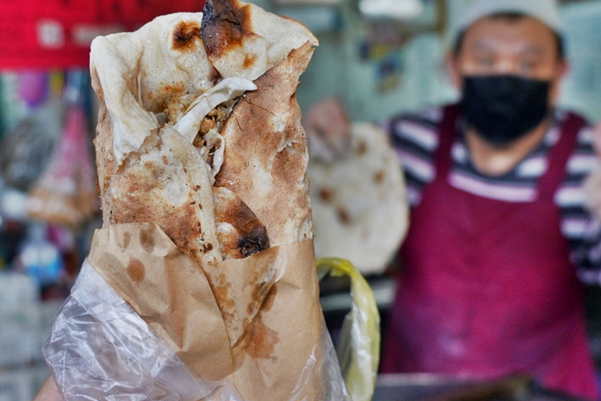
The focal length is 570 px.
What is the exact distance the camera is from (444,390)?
204cm

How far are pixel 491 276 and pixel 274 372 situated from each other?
2137 mm

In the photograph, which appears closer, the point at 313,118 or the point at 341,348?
the point at 341,348

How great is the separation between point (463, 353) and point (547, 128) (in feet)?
3.84

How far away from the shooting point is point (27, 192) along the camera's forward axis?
3.42 metres

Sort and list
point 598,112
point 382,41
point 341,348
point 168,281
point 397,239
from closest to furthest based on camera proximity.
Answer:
point 168,281 → point 341,348 → point 397,239 → point 598,112 → point 382,41

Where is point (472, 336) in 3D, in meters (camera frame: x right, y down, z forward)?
(0.84, 0.66, 2.76)

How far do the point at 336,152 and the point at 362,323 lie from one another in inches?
57.3

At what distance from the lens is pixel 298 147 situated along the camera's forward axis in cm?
84

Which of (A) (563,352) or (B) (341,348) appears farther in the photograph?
(A) (563,352)

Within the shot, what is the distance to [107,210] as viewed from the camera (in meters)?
0.82

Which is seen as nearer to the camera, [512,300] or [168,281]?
[168,281]

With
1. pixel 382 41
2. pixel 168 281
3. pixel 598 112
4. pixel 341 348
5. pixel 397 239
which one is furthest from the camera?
pixel 382 41

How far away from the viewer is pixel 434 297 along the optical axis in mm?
2881

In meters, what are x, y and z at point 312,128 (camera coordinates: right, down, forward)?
(0.06, -0.32, 2.52)

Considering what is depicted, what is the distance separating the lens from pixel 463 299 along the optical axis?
2797 millimetres

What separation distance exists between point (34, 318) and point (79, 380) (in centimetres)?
228

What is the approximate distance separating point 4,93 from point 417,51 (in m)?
3.54

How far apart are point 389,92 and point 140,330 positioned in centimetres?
476

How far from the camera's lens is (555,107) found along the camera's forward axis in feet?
9.30

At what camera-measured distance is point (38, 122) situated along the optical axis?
3395 millimetres

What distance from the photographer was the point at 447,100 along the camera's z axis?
458 centimetres

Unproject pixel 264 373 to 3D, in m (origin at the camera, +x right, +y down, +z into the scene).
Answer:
(-0.05, 0.26, 0.86)
